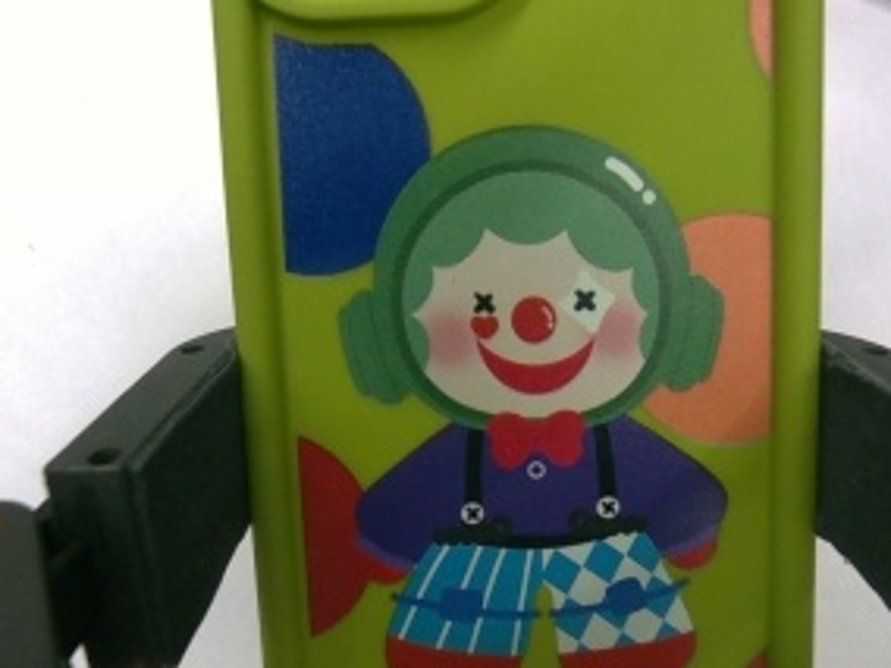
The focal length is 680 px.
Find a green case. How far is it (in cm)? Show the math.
Pixel: (519, 127)
Endpoints: (240, 316), (817, 316)
Apparent span = 817 - 240 = 577 px
True span ≈ 6.4 cm
Depth = focal length * true span / apparent span = 680 * 6.4 / 577 = 7.5 cm
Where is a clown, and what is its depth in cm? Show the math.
Pixel: (538, 312)
Endpoints: (528, 129), (536, 625)
Apparent span = sqrt((536 - 528)^2 + (625 - 129)^2) = 496 px
True span ≈ 5.6 cm
Depth = focal length * true span / apparent span = 680 * 5.6 / 496 = 7.7 cm
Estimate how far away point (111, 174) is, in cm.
22.1
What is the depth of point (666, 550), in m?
0.079
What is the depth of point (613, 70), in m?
0.071
